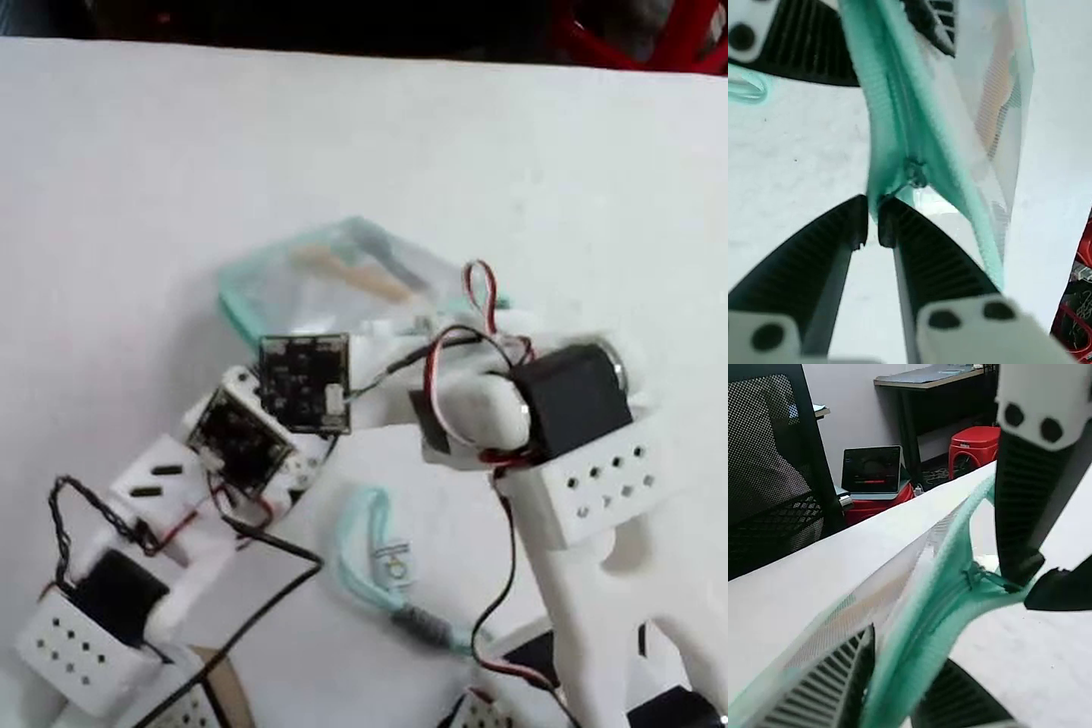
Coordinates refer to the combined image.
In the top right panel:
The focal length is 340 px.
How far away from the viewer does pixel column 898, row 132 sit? around 5.4 inches
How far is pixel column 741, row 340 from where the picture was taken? around 2.8 inches
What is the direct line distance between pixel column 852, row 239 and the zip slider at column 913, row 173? around 1.5 inches
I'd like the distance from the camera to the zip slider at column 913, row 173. around 5.6 inches
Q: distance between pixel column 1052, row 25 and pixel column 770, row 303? around 11.9 inches
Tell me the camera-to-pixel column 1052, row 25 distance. around 11.4 inches
